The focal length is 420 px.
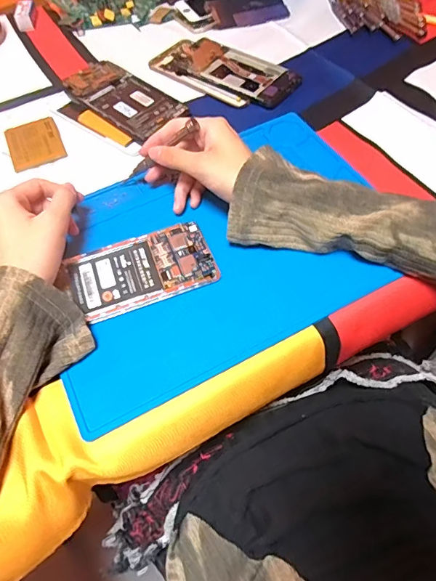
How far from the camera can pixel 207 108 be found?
499mm

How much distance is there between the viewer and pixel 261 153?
36.6 cm

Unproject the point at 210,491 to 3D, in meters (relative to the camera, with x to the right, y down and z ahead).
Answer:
(-0.006, 0.165, 0.347)

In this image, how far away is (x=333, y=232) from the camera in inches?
13.22

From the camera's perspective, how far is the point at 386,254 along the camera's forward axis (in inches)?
13.30

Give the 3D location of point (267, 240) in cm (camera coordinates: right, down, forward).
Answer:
(4.3, -4.3, 36.2)

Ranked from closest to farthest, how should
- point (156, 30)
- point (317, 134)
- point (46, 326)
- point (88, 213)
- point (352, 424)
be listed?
point (46, 326), point (352, 424), point (88, 213), point (317, 134), point (156, 30)

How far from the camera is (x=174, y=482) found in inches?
15.71

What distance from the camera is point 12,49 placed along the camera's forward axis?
1.940ft

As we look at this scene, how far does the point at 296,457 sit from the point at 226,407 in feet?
0.24

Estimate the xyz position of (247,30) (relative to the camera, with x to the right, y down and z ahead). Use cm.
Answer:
(3.9, -34.7, 56.5)

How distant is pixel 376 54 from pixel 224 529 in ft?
1.80

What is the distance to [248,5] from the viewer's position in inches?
23.42

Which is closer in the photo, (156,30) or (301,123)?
(301,123)

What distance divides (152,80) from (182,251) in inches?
10.97

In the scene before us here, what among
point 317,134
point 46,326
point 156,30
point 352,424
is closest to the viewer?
point 46,326

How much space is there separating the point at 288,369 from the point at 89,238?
0.21 metres

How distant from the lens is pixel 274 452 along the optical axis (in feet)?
1.14

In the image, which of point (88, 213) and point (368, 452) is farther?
point (88, 213)

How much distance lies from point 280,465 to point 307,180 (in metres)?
0.23

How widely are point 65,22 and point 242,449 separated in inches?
24.48

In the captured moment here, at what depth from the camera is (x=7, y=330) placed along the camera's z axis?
299 millimetres

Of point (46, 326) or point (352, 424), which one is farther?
point (352, 424)
